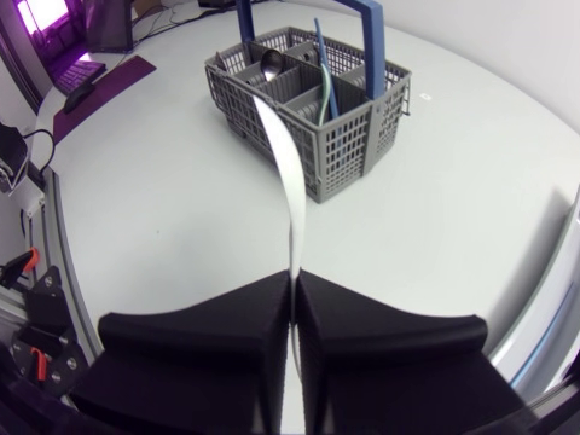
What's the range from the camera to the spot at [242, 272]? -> roughly 285 mm
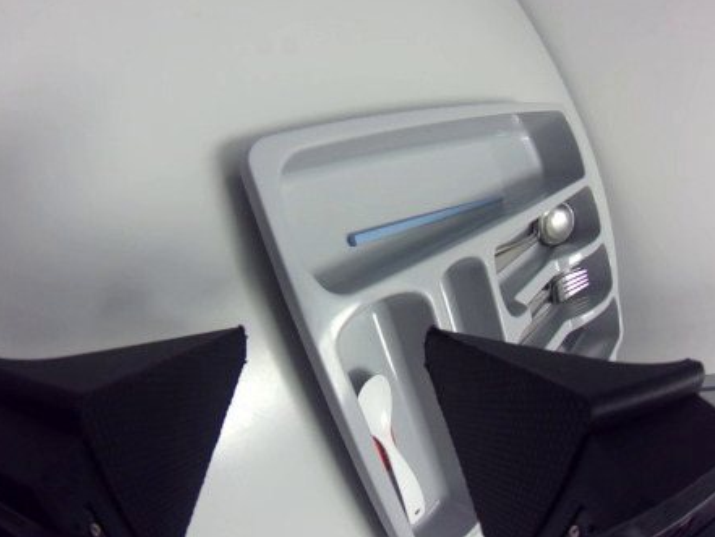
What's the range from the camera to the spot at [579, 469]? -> roughly 46 mm
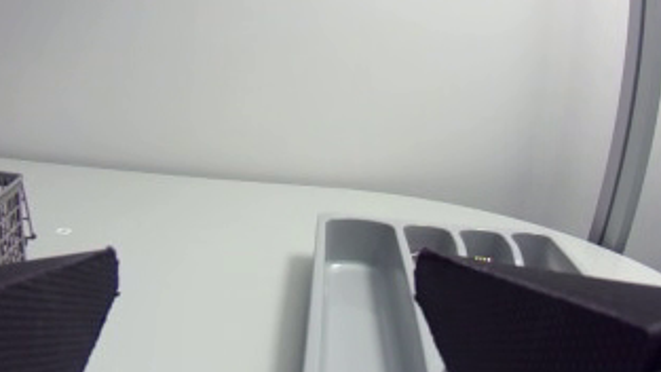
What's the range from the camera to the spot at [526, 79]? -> roughly 826 mm
